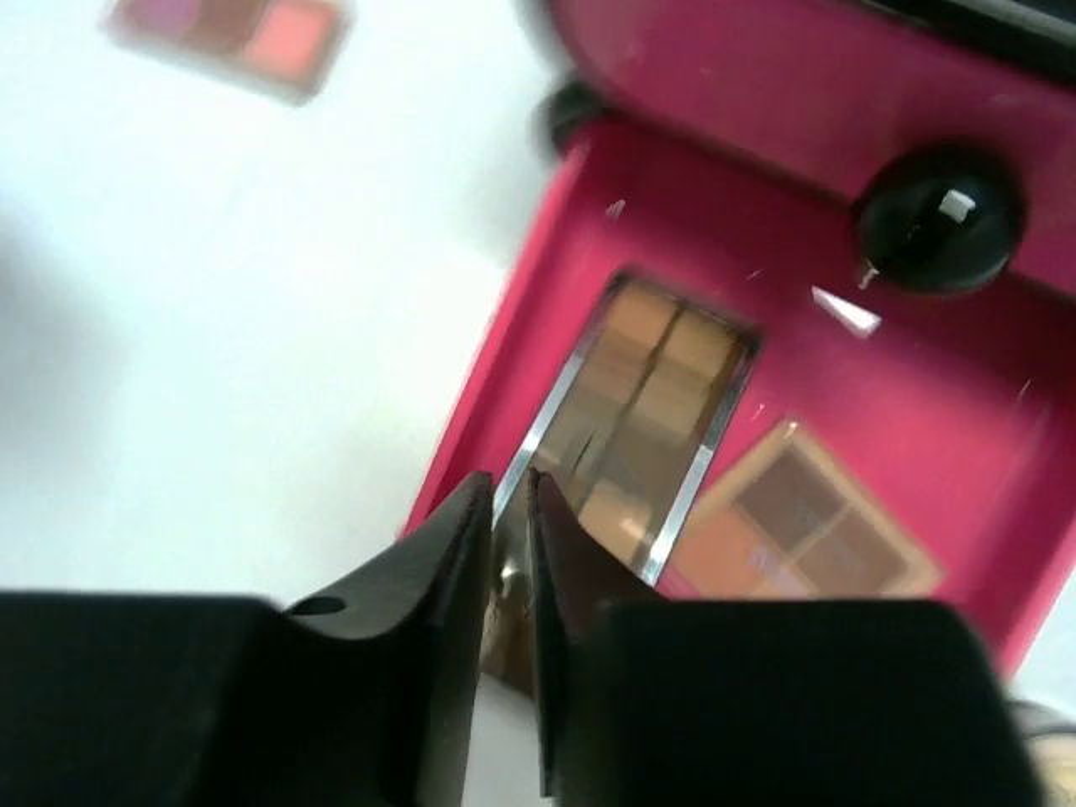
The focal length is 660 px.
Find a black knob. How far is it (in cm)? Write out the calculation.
Position in the image: (938, 219)
Edges: (939, 147), (939, 293)
Span in the image = 293 − 147 = 146 px
Real span ≈ 2.8 cm
Depth = focal length × real span ÷ span in the image = 660 × 2.8 ÷ 146 = 12.7 cm
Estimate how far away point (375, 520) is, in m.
0.280
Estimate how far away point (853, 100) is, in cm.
13.4
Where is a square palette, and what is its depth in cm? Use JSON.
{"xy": [278, 42], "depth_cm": 30.7}
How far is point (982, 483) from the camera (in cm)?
20.5
